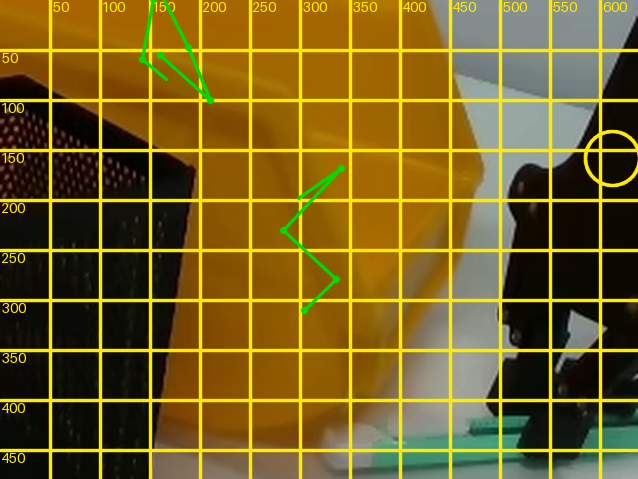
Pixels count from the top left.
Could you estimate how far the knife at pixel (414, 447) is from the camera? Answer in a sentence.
The distance between the lens and the knife at pixel (414, 447) is 434 millimeters.
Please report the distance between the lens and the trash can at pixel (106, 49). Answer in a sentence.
The range from the camera to the trash can at pixel (106, 49) is 388 millimeters.
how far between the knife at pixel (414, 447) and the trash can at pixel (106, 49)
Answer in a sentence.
Between the knife at pixel (414, 447) and the trash can at pixel (106, 49), the distance is 151 millimeters.
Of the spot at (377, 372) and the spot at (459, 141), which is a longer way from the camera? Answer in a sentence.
Of the pair the spot at (377, 372) and the spot at (459, 141), the one farther out is the spot at (459, 141).
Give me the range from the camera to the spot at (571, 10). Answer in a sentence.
The estimated depth of the spot at (571, 10) from the camera is 825 millimeters.
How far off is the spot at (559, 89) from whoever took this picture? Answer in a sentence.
The spot at (559, 89) sits 845 millimeters from the camera.
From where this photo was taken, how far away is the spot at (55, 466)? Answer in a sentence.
From where the picture was taken, the spot at (55, 466) is about 350 millimeters away.
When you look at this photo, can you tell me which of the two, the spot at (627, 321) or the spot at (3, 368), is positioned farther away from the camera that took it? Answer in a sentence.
Comparing the spot at (627, 321) with the spot at (3, 368), the object at greater depth is the spot at (627, 321).
